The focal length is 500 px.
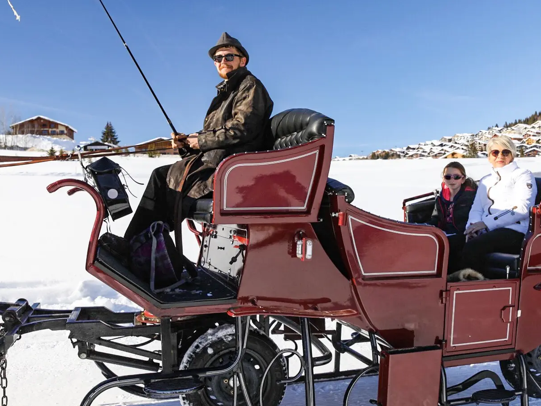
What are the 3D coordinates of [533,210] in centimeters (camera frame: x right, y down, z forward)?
(166, 5, 299)

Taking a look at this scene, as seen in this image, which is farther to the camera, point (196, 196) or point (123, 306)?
point (123, 306)

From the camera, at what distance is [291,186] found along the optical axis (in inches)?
99.6

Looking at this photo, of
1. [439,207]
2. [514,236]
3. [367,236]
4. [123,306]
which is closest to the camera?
[367,236]

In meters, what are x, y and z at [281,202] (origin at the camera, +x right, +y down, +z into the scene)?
(0.06, 0.00, 2.54)

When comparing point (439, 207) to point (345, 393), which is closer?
point (345, 393)

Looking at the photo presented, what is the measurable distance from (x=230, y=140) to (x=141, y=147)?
0.55m

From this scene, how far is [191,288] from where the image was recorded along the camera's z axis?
283 cm

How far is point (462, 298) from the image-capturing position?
9.50ft

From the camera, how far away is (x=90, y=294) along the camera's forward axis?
587 cm

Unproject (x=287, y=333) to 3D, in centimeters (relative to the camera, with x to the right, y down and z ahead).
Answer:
(13, 96, 368)

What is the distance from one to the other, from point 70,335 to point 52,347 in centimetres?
186

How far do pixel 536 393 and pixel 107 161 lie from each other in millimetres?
3204

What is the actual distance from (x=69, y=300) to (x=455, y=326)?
13.9 feet

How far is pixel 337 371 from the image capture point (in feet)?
11.8

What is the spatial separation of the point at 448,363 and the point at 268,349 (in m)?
1.11

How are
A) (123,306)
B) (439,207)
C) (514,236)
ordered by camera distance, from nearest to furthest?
(514,236)
(439,207)
(123,306)

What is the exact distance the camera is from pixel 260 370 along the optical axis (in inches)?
121

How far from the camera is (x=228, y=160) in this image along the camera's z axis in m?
2.43

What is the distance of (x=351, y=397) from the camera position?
3.60 meters

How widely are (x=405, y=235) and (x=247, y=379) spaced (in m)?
1.29

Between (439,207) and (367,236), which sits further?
(439,207)

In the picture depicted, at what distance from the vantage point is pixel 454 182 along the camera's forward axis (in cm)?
411
